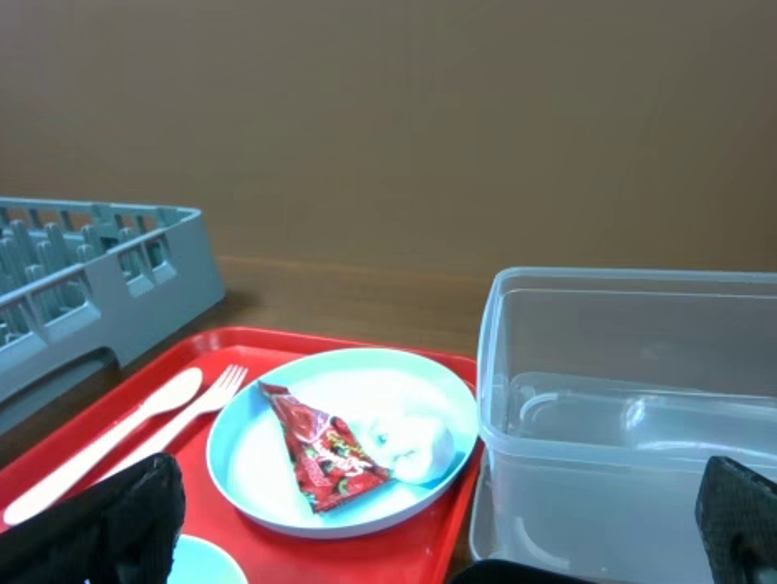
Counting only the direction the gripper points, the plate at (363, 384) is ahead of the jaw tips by 28.5 centimeters.
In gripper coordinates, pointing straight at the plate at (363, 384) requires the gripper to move down.
